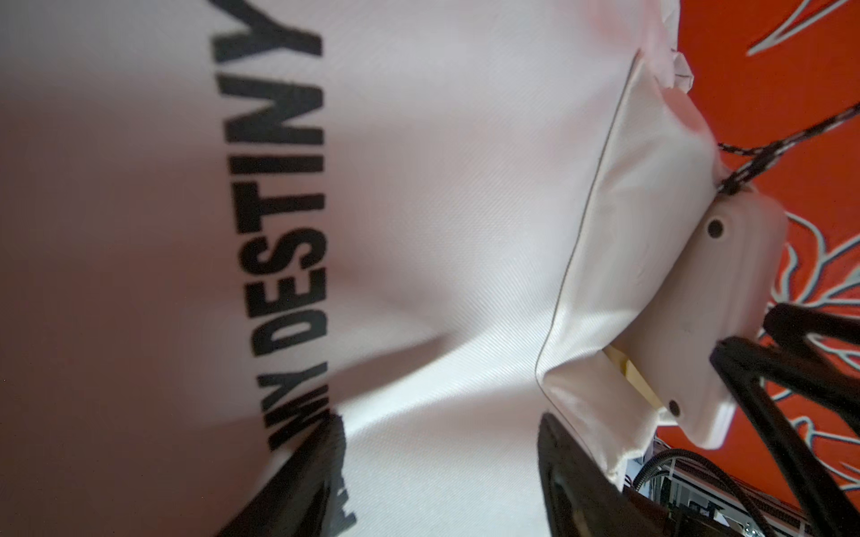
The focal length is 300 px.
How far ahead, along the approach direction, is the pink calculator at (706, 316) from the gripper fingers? 6.3 cm
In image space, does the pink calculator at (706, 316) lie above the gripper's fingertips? yes
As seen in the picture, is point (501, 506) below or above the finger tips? below
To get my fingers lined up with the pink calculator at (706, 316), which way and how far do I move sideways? 14.0 cm to the right
